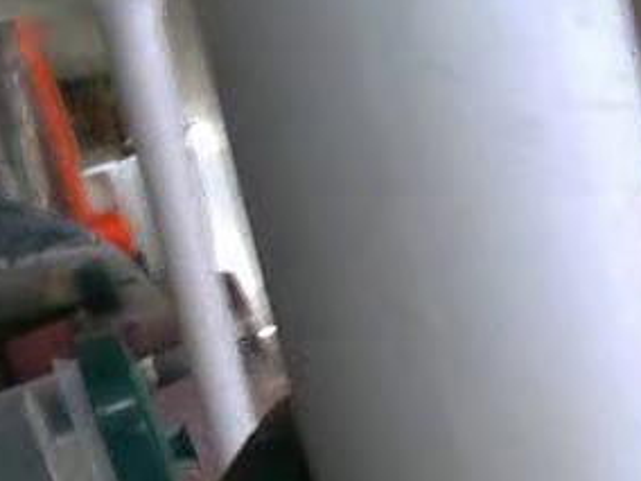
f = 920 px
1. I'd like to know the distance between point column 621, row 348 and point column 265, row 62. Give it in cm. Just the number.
3.0
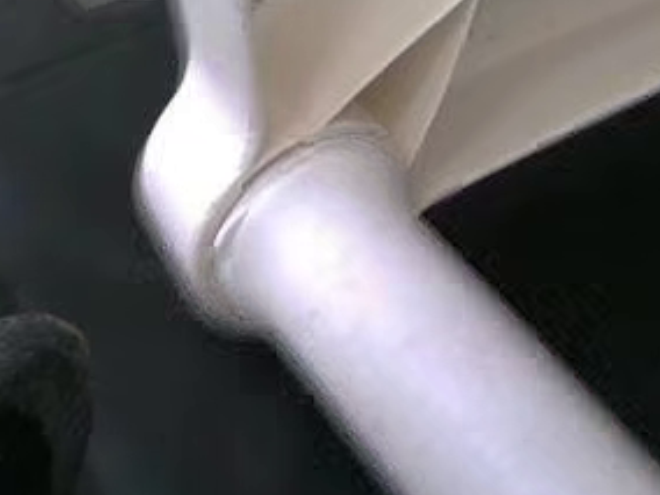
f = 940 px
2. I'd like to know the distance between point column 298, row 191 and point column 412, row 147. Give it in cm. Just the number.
3.5
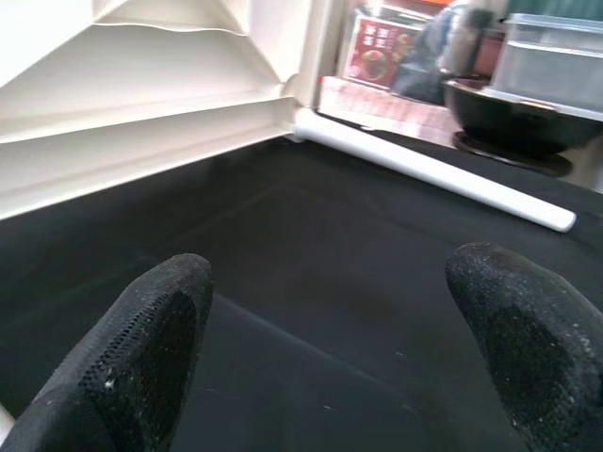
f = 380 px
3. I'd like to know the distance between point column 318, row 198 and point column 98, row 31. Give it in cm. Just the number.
24.0
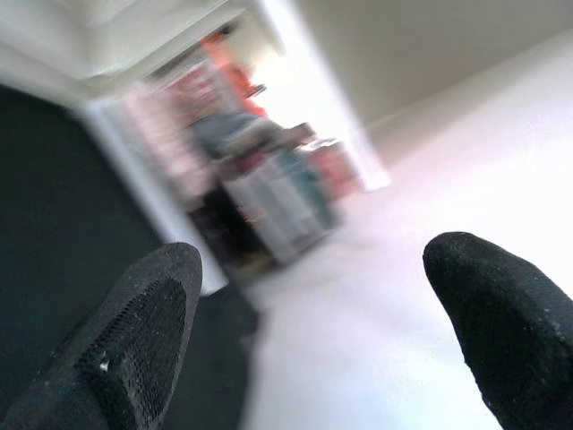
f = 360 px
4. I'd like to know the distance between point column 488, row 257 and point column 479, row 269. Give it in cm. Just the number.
0.4
